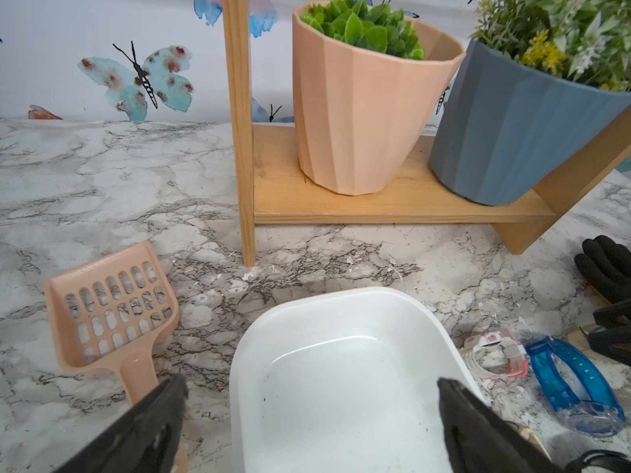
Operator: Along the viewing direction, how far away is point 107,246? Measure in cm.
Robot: ~28.2cm
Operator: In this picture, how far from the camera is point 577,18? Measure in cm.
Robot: ~19.5cm
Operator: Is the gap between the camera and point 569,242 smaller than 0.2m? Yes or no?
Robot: no
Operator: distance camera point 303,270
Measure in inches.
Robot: ~11.9in
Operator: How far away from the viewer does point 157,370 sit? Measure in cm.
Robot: ~21.8cm
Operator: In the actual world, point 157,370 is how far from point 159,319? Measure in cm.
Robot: ~4.4cm
